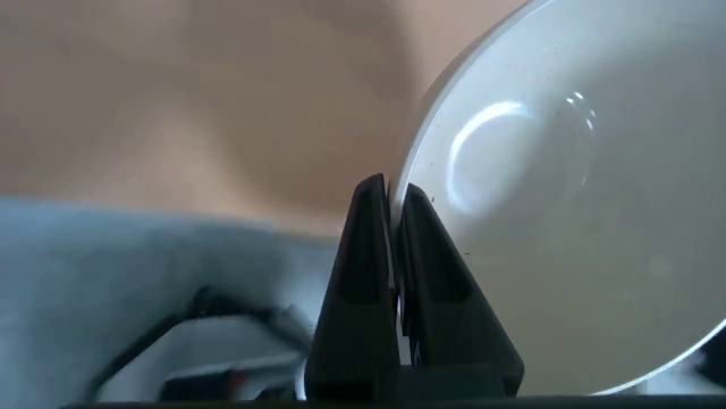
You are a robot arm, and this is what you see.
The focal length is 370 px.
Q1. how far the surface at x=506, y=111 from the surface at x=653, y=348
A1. 5.1 inches.

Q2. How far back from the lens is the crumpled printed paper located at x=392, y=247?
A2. Not in this picture.

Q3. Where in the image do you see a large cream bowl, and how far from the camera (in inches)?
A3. x=567, y=216, 7.8 inches

